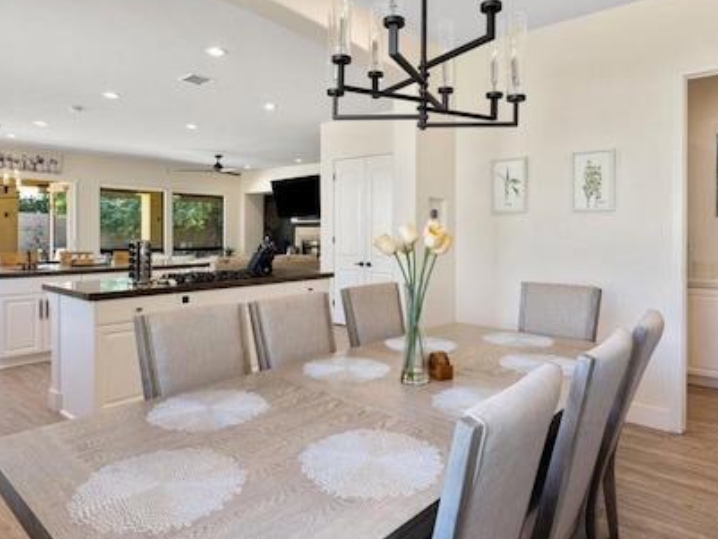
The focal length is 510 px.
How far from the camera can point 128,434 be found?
1.38 meters

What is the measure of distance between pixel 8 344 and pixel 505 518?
503 cm

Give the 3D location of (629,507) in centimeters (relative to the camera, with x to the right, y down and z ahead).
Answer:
(126, 110, 244)

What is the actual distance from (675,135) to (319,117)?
423 cm

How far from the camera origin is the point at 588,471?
1.54 m

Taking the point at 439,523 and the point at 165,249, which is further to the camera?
the point at 165,249

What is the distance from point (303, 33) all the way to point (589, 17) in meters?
1.97

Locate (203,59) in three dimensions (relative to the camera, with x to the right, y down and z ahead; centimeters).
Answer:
(-133, -179, 427)

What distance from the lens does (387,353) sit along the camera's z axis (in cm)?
234

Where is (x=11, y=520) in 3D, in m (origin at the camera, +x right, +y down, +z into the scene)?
(-1.54, 1.10, 2.32)

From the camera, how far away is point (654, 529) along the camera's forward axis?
89.1 inches

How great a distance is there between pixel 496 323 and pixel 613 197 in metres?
1.28

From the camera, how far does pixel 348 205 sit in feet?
19.8

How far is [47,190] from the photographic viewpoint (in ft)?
30.7

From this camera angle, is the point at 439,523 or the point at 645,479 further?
the point at 645,479

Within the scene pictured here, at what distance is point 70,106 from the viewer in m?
5.79

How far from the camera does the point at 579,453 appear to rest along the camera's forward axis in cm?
136

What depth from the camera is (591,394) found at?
4.22 feet

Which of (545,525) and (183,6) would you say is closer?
(545,525)

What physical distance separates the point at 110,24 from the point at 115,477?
3428 mm

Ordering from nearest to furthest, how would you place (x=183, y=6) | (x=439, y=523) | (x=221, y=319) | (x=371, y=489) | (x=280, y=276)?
(x=439, y=523) < (x=371, y=489) < (x=221, y=319) < (x=183, y=6) < (x=280, y=276)

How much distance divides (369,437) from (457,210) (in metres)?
3.18

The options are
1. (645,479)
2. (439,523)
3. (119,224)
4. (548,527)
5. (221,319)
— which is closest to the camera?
(439,523)
